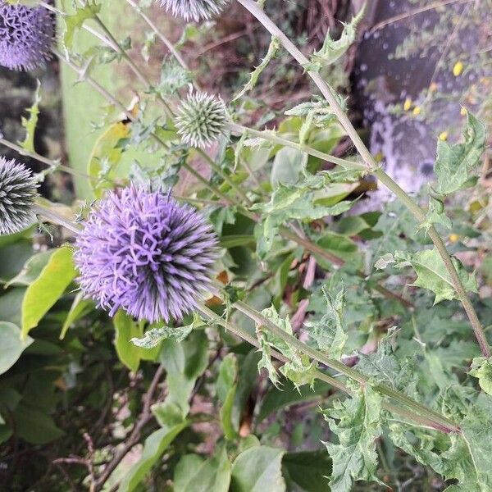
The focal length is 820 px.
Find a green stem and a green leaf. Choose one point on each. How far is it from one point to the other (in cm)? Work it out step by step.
Green stem: pixel (250, 339), depth ≈ 29.9 cm
Green leaf: pixel (354, 439), depth ≈ 28.6 cm
Offset across the image ≈ 4.9 cm
Depth offset = 29.9 - 28.6 = 1.3 cm
Distance = √(offset across the image² + depth offset²) = √(4.9² + 1.3²) = 5.1 cm
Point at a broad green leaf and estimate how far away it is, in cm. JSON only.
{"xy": [47, 288], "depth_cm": 42.9}
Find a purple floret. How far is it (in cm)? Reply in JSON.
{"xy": [146, 254], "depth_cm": 30.1}
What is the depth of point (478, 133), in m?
0.29
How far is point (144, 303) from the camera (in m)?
0.31
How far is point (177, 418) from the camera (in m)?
0.47
